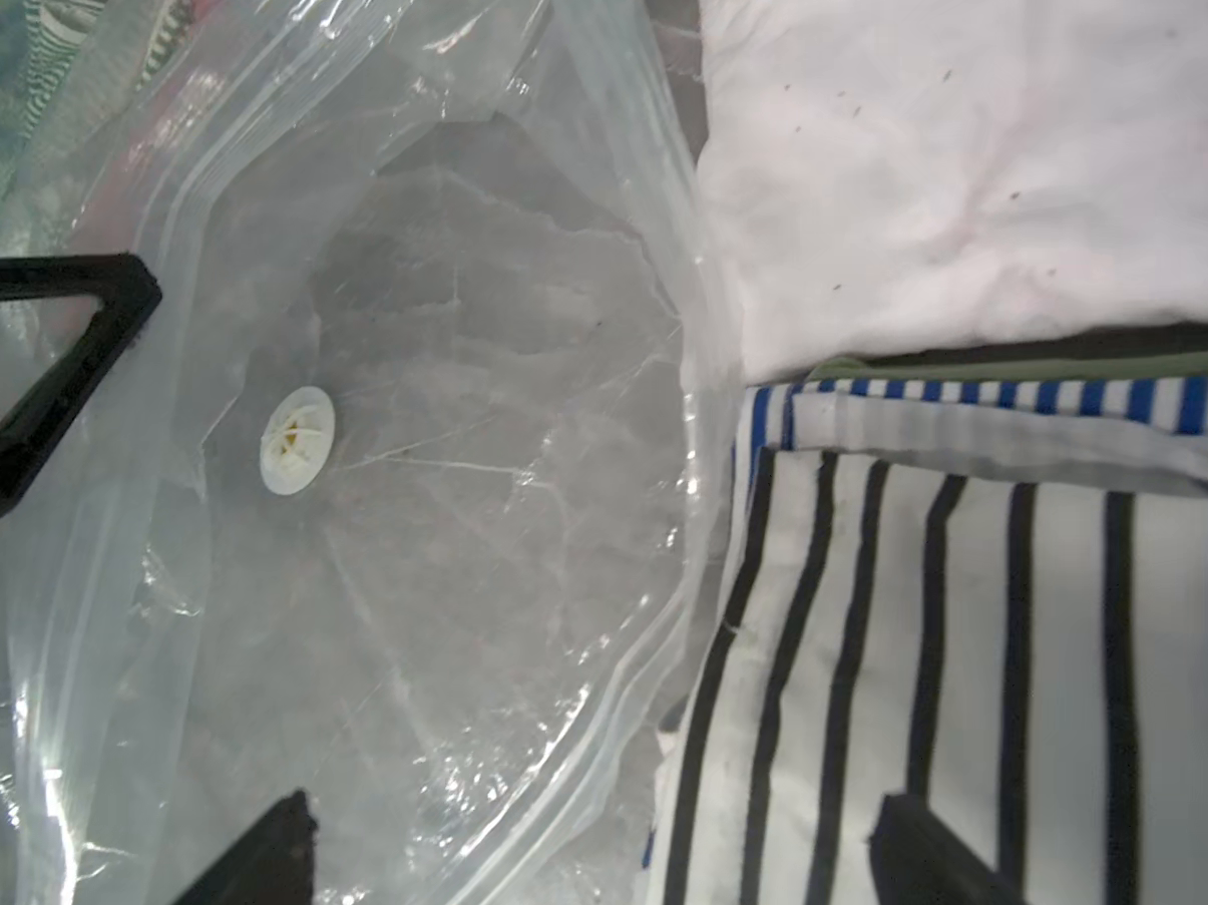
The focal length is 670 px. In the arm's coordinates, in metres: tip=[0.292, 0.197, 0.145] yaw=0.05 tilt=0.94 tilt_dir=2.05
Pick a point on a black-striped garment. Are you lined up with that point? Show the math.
Black-striped garment: at (1094, 750)
Going straight down, the gripper lands at: (740, 792)
Error right in the picture ~ 0.073 m
Error up in the picture ~ 0.011 m
Picture right, in the arm's axes = (cos(yaw), sin(yaw)) = (cos(0.05), sin(0.05)) = (0.999, 0.050)
Picture up, in the arm's axes = (-sin(yaw), cos(yaw)) = (-0.050, 0.999)
Move = error right * picture right + error up * picture up = 0.073 * (0.999, 0.050) + 0.011 * (-0.050, 0.999) = (0.072, 0.015) m
Goal = tip + move = (0.292, 0.197) + (0.072, 0.015) = (0.364, 0.212) m
Length of the move = sqrt(0.072**2 + 0.015**2) = 0.074 m
Lined up (within 0.02 m)? 0.074 >= 0.02, so no
